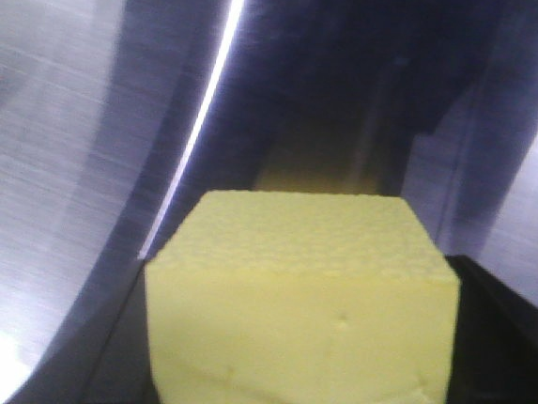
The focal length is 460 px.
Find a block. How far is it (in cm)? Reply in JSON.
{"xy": [300, 302], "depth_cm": 6.8}
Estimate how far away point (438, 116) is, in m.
0.15
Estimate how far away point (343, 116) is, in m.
0.15
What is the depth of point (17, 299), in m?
0.17
